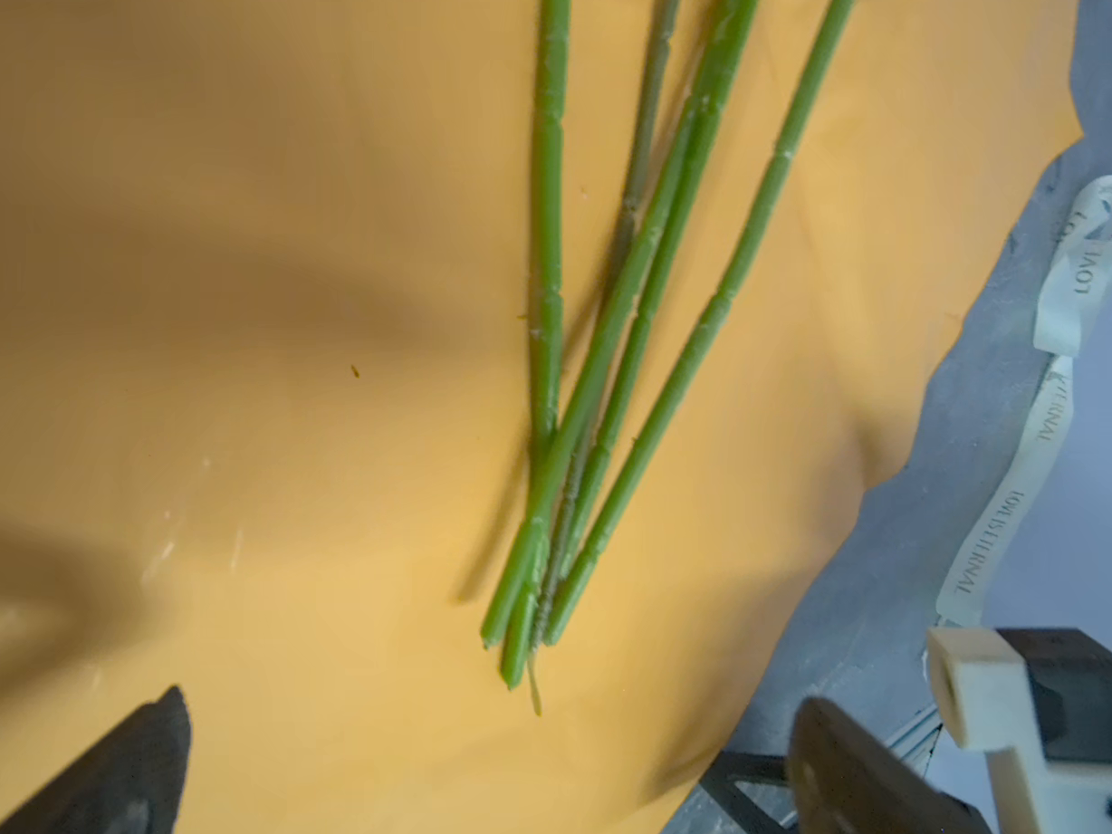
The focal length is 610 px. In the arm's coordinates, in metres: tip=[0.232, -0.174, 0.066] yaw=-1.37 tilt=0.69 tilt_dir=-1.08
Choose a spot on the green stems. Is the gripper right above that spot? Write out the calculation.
Green stems: at (627, 281)
Spot straight below the gripper: (321, 593)
Gap right in the picture ≈ 0.083 m
Gap up in the picture ≈ 0.057 m
Picture right, in the arm's axes = (cos(yaw), sin(yaw)) = (cos(-1.37), sin(-1.37)) = (0.199, -0.980)
Picture up, in the arm's axes = (-sin(yaw), cos(yaw)) = (0.980, 0.199)
Move = gap right × picture right + gap up × picture up = 0.083 × (0.199, -0.980) + 0.057 × (0.980, 0.199) = (0.072, -0.070) m
Goal = tip + move = (0.232, -0.174) + (0.072, -0.070) = (0.304, -0.244) m
Distance to move = √(0.072² + (-0.070)²) = 0.100 m
Lined up (within 0.02 m)? 0.100 ≥ 0.02, so no
